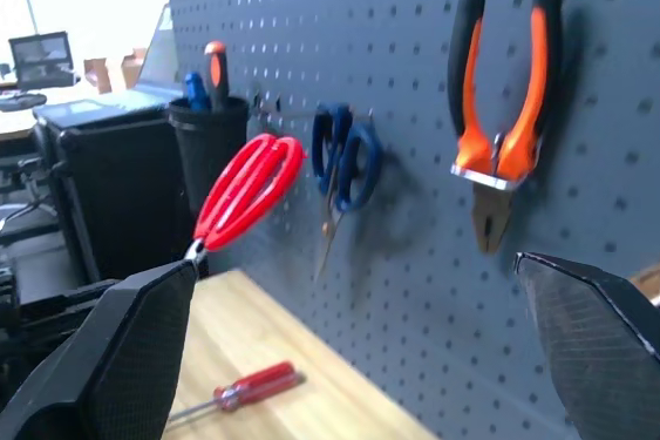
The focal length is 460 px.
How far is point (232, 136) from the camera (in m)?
0.516
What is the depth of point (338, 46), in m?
0.371
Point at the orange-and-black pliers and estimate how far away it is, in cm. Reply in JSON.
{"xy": [499, 163], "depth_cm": 25.0}
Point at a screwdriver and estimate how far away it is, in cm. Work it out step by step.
Location: (218, 87)
Endpoints: (214, 41), (220, 110)
Span in the image = √((220 − 214)² + (110 − 41)²) = 69 px
Real span ≈ 7.2 cm
Depth = focal length × real span ÷ span in the image = 460 × 7.2 ÷ 69 = 48.0 cm
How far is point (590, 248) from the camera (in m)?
0.245
